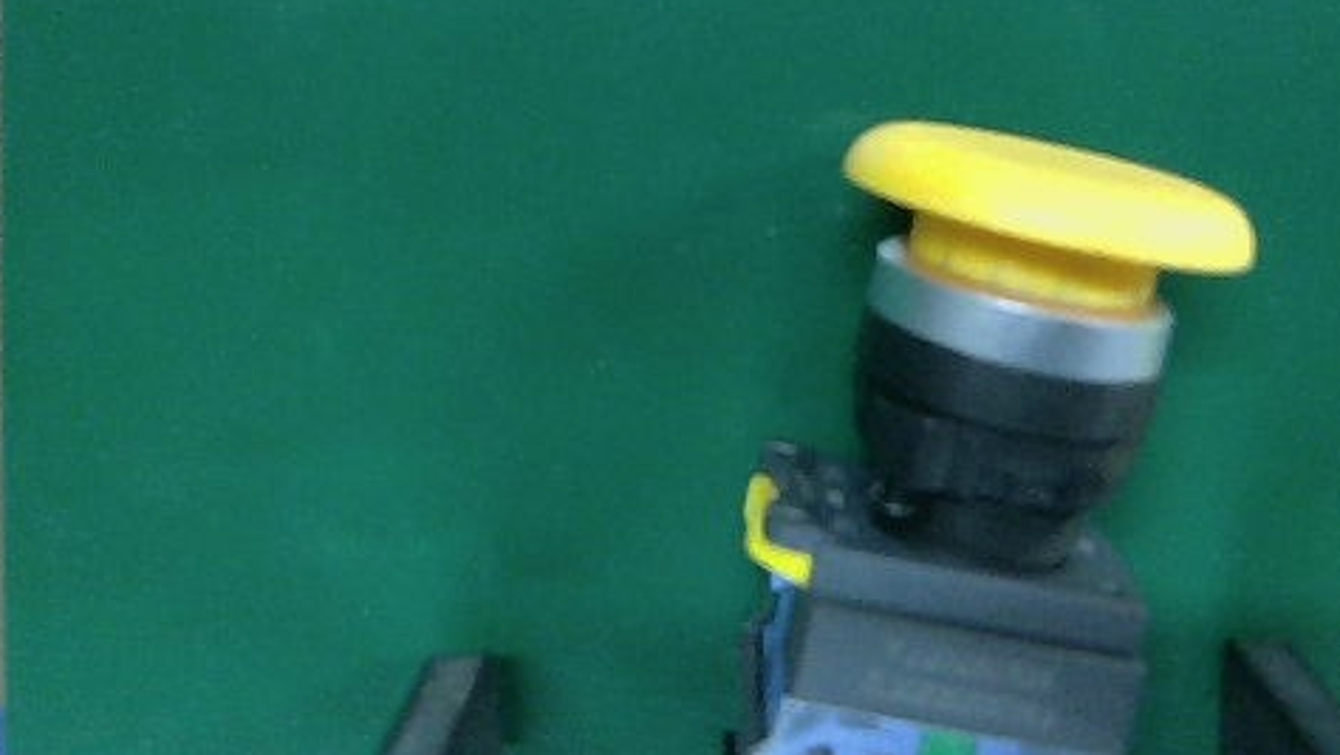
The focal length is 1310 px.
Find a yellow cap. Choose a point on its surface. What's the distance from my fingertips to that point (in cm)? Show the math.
Where the fingertips would meet: pixel (851, 688), depth ≈ 16.0 cm
Yellow cap: pixel (1041, 221), depth ≈ 12.0 cm
Forward = object depth - fingertip depth = 12.0 - 16.0 = -4.0 cm
Right of the fingertips ≈ 1.4 cm
Down from the fingertips ≈ -5.7 cm
Total distance = √(forward² + right² + down²) = √((-4.0)² + 1.4² + (-5.7)²) = 7.1 cm
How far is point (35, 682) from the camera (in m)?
0.138
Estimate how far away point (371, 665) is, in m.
0.142
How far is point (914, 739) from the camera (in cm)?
12.4
